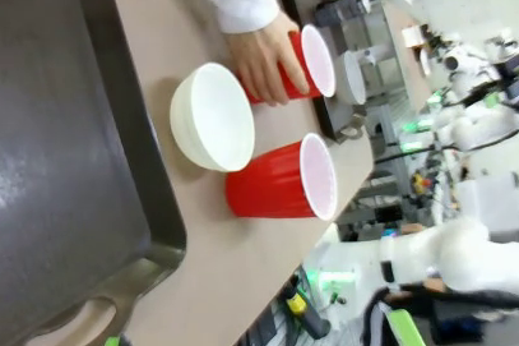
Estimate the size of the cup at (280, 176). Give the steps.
True size: about 13.1 cm
Edges: (226, 176), (336, 176)
Size in the image = 336 - 226 = 110 px
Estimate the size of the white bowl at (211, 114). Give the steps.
True size: about 10.9 cm
Edges: (212, 63), (212, 169)
Size in the image = 169 - 63 = 106 px
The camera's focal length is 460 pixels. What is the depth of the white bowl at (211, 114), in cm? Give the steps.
Depth = focal length * true size / size in the image = 460 * 10.9 / 106 = 47.3 cm
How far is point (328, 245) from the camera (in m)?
1.085
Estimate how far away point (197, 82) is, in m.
0.435
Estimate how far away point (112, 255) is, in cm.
36.4
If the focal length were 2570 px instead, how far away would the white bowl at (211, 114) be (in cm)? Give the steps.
Depth = focal length * true size / size in the image = 2570 * 10.9 / 106 = 264.3 cm
